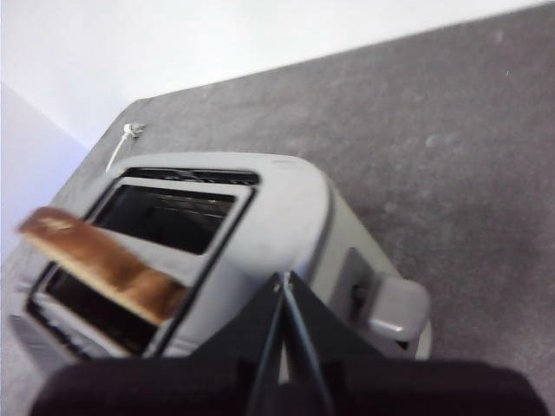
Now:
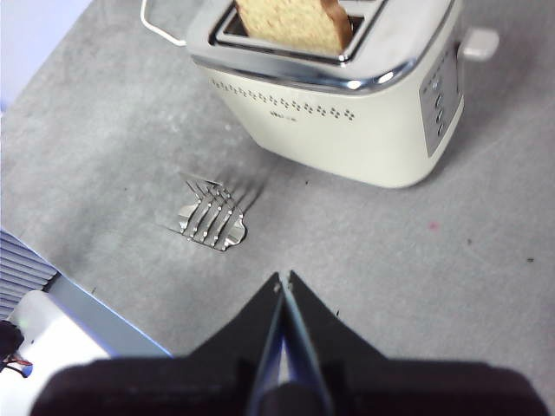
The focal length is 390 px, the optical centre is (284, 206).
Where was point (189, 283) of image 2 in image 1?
out of view
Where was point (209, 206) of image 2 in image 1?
out of view
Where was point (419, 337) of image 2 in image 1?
out of view
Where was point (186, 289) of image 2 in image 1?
out of view
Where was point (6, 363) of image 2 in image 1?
out of view
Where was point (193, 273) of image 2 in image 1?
out of view
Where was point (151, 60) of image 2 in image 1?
hidden
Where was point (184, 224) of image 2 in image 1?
out of view
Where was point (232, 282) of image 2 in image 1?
out of view
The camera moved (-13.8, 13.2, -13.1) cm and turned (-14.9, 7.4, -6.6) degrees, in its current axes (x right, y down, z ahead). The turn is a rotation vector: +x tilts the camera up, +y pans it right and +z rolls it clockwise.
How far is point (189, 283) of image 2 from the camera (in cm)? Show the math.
Same point in image 1: out of view, so can't triangulate
Depth ~ 49.9 cm
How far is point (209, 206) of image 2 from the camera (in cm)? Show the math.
Same point in image 1: out of view, so can't triangulate
Depth ~ 53.7 cm
